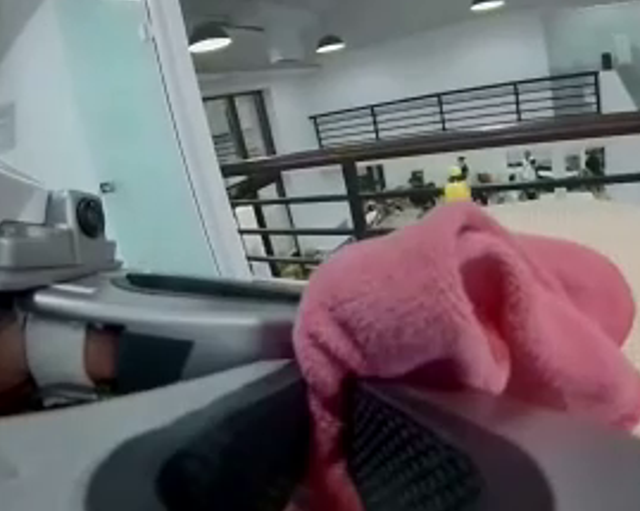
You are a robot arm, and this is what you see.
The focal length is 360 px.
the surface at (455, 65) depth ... 5.95 m
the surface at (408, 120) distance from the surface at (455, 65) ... 1.46 m
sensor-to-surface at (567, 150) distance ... 6.30 m
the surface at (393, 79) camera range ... 6.54 m
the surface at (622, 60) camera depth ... 4.82 m
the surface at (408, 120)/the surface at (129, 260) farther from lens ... The surface at (408, 120)
